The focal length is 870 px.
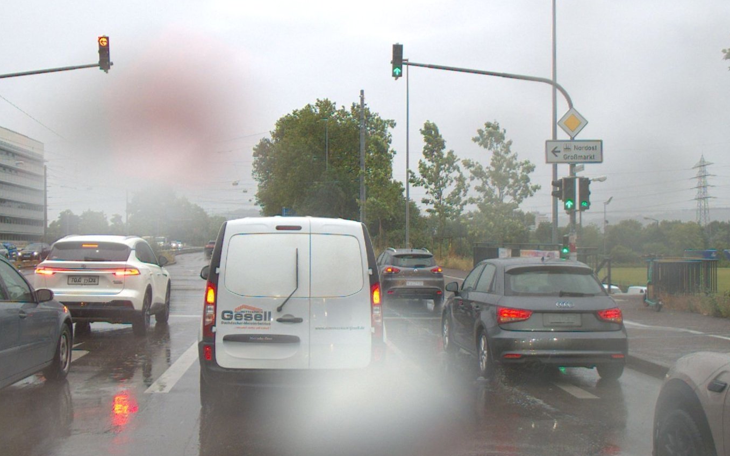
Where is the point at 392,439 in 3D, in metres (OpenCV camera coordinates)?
(0.23, 1.75, 7.52)

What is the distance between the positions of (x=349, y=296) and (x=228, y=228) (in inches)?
47.9

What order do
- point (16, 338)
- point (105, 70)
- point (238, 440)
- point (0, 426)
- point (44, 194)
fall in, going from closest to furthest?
point (0, 426) < point (238, 440) < point (16, 338) < point (44, 194) < point (105, 70)

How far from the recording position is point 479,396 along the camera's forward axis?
9.78 meters

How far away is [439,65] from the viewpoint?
23606 millimetres

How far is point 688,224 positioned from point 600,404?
14.5 meters

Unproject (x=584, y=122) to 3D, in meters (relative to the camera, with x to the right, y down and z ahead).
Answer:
(5.86, -2.68, 23.59)

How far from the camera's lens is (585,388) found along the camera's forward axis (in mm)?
9922

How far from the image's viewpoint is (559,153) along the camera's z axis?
23.5 metres

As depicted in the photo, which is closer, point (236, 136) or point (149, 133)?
point (236, 136)

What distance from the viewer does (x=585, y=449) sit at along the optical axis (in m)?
9.81

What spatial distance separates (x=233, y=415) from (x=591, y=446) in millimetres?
4461

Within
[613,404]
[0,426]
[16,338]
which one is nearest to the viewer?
[0,426]

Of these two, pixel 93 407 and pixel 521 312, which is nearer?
pixel 521 312

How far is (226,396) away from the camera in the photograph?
752 cm

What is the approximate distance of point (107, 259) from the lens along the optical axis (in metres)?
13.9

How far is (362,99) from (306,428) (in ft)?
200

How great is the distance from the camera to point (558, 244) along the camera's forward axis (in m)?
29.8

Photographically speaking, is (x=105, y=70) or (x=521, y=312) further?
(x=105, y=70)

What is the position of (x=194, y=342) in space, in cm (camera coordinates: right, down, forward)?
(-149, 96, 754)

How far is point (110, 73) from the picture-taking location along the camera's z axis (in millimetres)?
22425

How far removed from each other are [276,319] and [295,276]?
1.32 feet

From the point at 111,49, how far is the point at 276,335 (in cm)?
1686
